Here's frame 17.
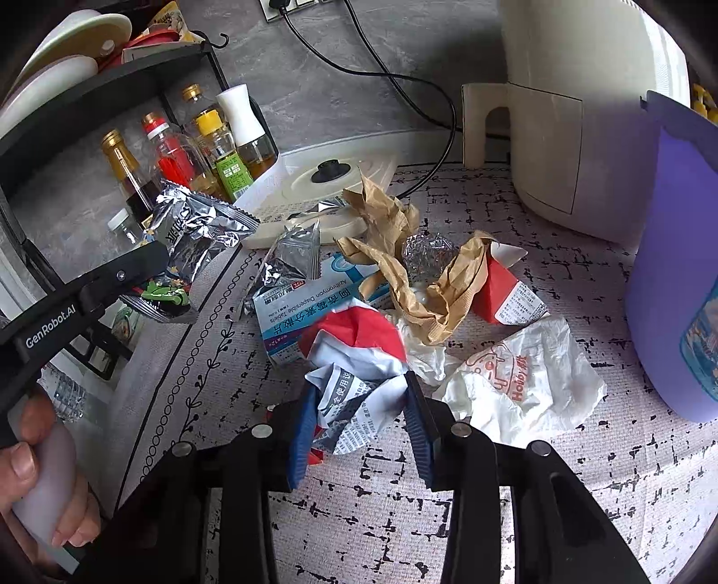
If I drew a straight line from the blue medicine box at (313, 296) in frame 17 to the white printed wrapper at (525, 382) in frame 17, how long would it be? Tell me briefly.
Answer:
155 millimeters
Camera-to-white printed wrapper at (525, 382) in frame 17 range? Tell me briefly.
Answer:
Estimated at 127 millimeters.
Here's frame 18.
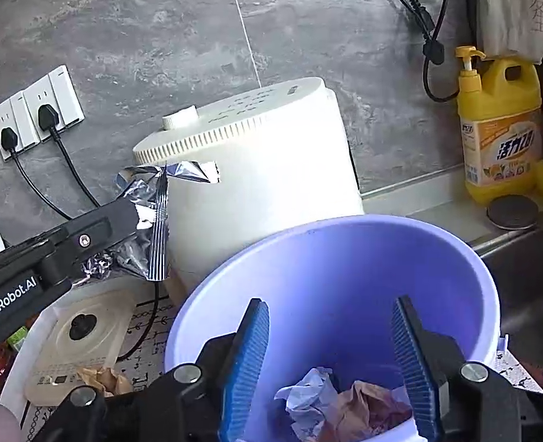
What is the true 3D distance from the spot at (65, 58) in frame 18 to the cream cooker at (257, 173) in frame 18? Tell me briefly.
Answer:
Roughly 390 millimeters in a straight line.
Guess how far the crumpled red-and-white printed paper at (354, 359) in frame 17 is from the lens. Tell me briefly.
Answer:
Roughly 113 millimeters from the viewpoint.
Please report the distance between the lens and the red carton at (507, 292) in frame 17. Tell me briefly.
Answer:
It's roughly 159 millimeters from the lens.
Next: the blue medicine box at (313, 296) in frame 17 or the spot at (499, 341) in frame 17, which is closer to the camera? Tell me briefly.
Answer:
The closer one is the spot at (499, 341) in frame 17.
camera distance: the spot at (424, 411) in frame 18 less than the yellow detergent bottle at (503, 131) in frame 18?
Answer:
Yes
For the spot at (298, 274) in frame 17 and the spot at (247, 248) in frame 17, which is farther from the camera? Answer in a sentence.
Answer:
The spot at (247, 248) in frame 17 is the more distant one.
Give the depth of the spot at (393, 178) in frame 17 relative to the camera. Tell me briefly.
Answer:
Roughly 359 millimeters.
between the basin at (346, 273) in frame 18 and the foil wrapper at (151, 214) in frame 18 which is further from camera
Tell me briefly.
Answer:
The basin is further away.
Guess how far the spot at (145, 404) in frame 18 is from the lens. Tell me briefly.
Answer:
Its depth is about 70 millimeters.
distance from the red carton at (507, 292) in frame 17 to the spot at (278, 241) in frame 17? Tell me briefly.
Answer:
184 millimeters or so.
